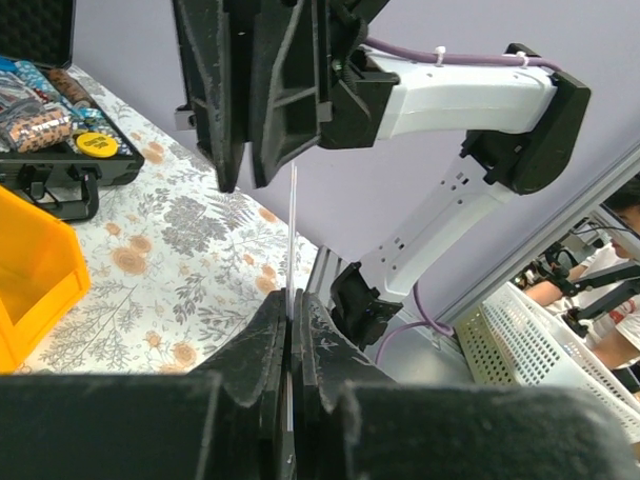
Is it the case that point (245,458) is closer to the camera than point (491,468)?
No.
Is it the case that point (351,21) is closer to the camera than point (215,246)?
Yes.
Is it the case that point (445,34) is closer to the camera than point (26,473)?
No.
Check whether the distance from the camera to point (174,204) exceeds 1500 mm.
No.
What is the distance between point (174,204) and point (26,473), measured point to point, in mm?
712 mm.
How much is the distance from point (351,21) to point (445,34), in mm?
527 mm.
